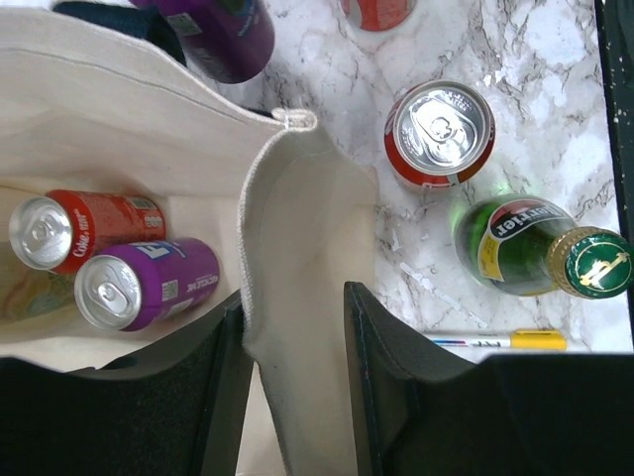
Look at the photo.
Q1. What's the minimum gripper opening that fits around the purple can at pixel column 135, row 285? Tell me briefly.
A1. Looks like 61 mm.

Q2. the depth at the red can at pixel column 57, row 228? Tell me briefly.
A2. About 278 mm.

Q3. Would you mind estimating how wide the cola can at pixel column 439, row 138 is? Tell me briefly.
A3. About 61 mm, judging by the image.

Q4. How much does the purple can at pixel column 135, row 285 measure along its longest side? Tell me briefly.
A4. 119 mm or so.

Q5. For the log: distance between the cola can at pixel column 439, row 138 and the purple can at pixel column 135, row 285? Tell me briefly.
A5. Roughly 221 mm.

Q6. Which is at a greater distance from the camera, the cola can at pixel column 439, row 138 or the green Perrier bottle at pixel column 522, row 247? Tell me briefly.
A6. The cola can is the more distant one.

